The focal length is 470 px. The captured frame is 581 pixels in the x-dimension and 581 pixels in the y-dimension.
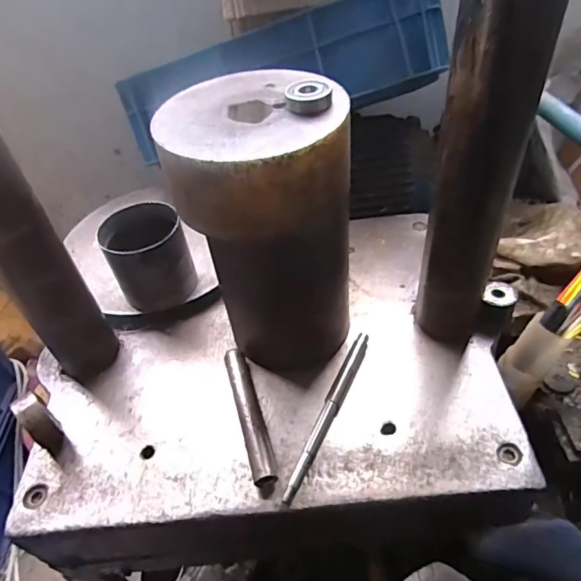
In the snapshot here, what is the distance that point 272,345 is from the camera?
18.56 inches

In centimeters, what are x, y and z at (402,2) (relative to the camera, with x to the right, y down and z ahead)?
(13.0, -33.6, 54.6)

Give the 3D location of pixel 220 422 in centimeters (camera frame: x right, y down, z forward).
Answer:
(-6.7, 12.6, 44.9)

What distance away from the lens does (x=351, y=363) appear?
0.474 meters

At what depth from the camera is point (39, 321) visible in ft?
1.487

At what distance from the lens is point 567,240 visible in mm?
633

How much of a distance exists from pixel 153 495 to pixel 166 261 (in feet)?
0.748

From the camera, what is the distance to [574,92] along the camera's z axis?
2.936 ft

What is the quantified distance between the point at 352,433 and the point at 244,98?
1.002 feet

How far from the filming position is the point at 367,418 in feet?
1.460

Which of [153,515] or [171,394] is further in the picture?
[171,394]

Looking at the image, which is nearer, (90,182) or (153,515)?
(153,515)

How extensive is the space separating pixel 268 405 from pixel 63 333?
0.710 ft

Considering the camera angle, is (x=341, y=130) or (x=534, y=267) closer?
(x=341, y=130)

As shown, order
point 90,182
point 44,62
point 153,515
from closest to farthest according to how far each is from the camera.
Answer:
point 153,515
point 44,62
point 90,182

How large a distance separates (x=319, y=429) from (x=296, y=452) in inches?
1.14

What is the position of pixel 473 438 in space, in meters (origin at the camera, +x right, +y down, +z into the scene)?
(0.164, 0.132, 0.420)

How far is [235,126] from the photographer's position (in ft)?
1.099

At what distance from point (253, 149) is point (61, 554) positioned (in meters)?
0.398

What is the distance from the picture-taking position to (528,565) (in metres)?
0.315

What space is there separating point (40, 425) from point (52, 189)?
2.470 ft

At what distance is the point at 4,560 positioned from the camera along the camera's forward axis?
30.56 inches

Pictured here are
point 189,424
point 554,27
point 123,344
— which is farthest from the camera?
point 123,344
